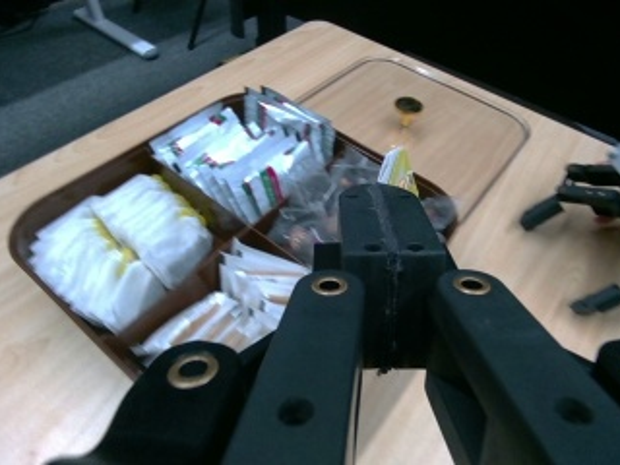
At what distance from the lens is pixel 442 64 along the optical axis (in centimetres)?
67.4

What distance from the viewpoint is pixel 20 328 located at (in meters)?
0.328

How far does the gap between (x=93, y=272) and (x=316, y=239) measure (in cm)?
16.1

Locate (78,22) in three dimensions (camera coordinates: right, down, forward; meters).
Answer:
(-1.115, -1.019, 2.124)

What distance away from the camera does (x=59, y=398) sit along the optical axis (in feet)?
0.973

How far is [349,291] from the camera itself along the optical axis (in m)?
0.076

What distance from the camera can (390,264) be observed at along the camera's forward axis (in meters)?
0.086

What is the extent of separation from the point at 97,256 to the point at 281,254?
0.446 feet

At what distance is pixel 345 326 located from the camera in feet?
0.218

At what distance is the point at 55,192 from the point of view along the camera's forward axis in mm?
333

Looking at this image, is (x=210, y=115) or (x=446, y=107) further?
(x=446, y=107)

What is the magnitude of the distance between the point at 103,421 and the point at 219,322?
103 millimetres

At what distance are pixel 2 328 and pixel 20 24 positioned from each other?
2.358 meters

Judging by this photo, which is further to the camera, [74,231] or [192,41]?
[192,41]

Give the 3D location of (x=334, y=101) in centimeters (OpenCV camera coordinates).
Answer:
(3.1, -16.2, 52.0)

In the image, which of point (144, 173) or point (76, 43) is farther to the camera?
point (76, 43)

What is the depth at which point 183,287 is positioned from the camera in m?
0.298

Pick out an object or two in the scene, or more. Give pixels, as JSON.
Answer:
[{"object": "small yellow-and-white sachet", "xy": [396, 173]}]
